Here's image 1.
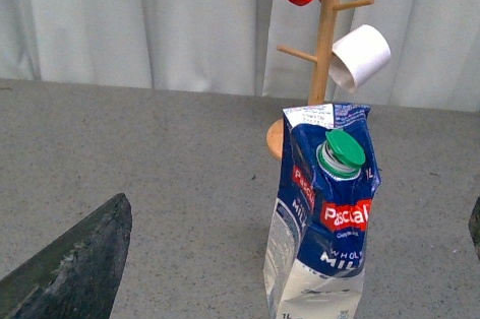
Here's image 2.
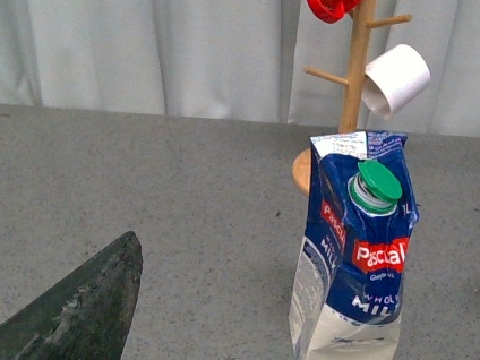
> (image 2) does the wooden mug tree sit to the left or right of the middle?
right
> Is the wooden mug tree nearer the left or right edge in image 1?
right
